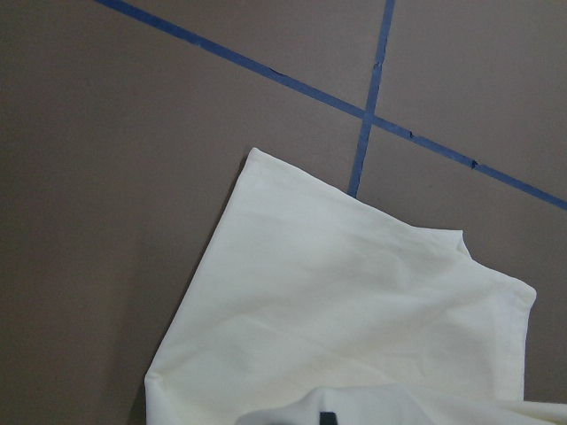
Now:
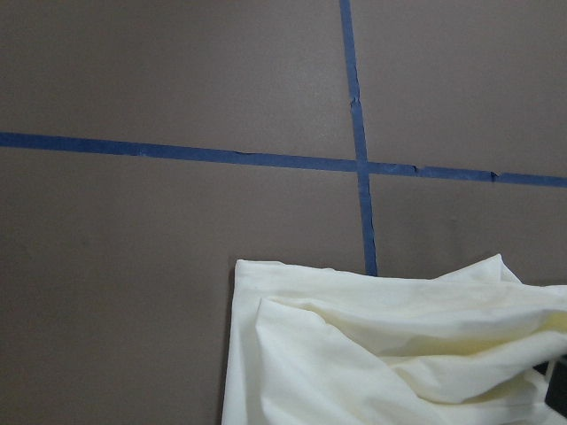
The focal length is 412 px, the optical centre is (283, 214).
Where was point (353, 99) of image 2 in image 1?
[377, 63]
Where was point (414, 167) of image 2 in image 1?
[410, 133]
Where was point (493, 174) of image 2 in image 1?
[474, 162]
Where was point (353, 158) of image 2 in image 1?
[363, 108]
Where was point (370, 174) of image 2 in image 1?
[373, 125]
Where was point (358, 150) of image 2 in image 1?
[368, 103]
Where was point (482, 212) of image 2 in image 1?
[455, 187]
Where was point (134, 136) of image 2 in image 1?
[195, 29]
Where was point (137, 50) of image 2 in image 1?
out of view
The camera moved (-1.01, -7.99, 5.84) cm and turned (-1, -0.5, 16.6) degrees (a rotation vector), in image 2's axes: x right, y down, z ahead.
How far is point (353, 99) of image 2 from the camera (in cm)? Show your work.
Same point in image 1: (377, 63)
Lens distortion: small
Corrected for the turn = (377, 63) rotated by (1, 0.5, -16.6) degrees = (333, 33)
Shift in y = 33 - 99 = -66 px
Pixels from centre = 33 - 214 = -181 px
Depth = (focal length × move down - pixels from centre × move ahead) / shift = (412 × (-7.99) - (-181) × 5.84) / (-66) = (-3291.88 - (-1057.04)) / (-66) = -2234.84 / (-66) = 33.9 cm
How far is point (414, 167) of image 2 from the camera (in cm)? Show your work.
Same point in image 1: (410, 133)
Lens distortion: small
Corrected for the turn = (410, 133) rotated by (1, 0.5, -16.6) degrees = (385, 92)
Shift in y = 92 - 167 = -75 px
Pixels from centre = 92 - 214 = -122 px
Depth = (focal length × move down - pixels from centre × move ahead) / shift = (412 × (-7.99) - (-122) × 5.84) / (-75) = (-3291.88 - (-712.48)) / (-75) = -2579.4 / (-75) = 34.4 cm
